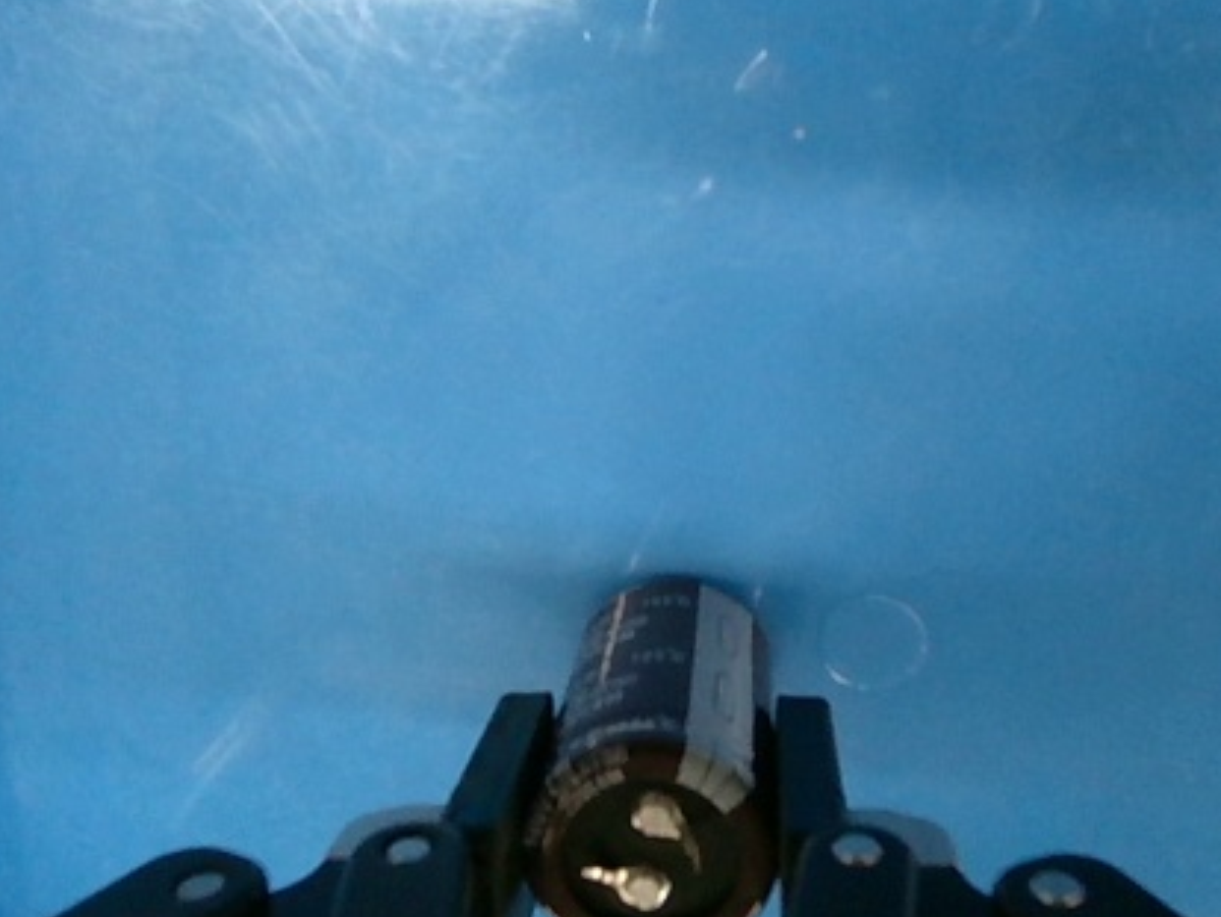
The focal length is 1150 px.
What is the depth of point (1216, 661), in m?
0.169
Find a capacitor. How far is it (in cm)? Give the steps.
Location: (653, 824)
Edges: (550, 771), (757, 765)
Apparent size = √((757 − 550)² + (771 − 765)²) = 207 px
Actual size ≈ 2.4 cm
Distance from the camera = focal length × actual size ÷ apparent size = 1150 × 2.4 ÷ 207 = 13.3 cm
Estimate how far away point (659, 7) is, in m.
0.147
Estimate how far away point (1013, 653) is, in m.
0.172
